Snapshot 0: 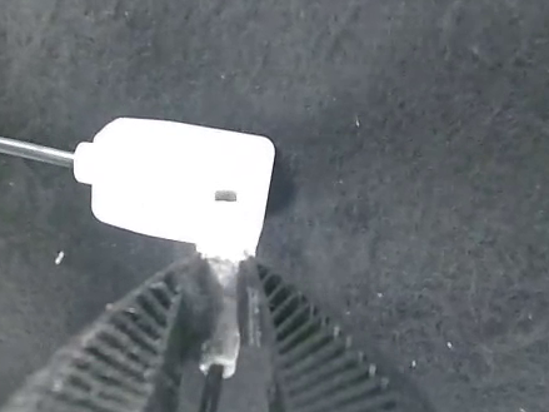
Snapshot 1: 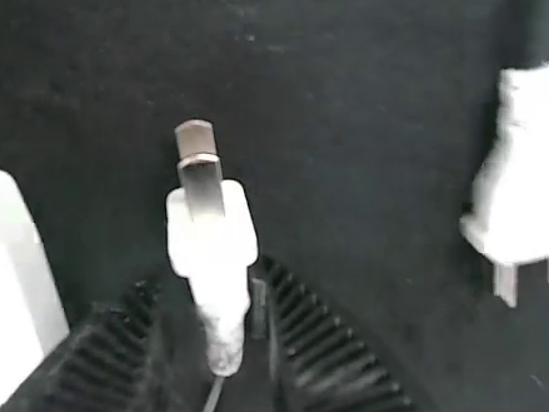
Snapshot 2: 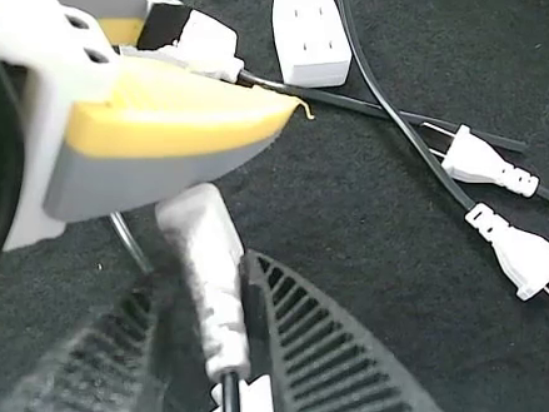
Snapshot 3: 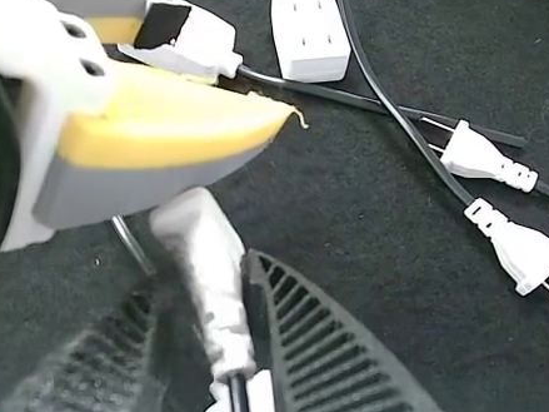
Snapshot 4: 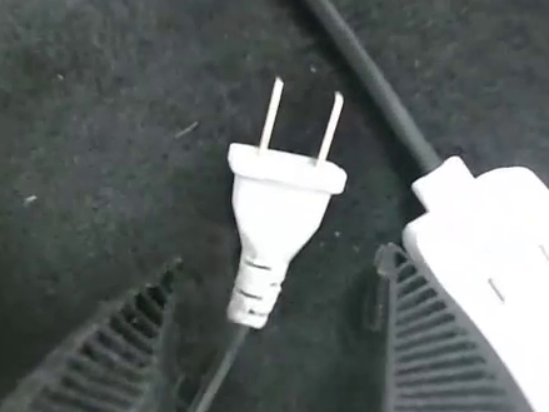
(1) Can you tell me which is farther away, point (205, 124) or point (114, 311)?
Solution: point (205, 124)
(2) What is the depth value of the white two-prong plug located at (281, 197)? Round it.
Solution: 11 cm
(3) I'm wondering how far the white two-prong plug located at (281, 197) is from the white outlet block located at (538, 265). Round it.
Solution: 5 cm
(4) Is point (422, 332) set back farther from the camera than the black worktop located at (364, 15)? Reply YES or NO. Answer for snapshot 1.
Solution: YES
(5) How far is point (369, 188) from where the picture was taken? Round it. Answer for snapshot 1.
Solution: 12 cm
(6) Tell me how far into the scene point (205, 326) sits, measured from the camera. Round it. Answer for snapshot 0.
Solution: 13 cm
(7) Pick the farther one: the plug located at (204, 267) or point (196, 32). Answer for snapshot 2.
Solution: point (196, 32)
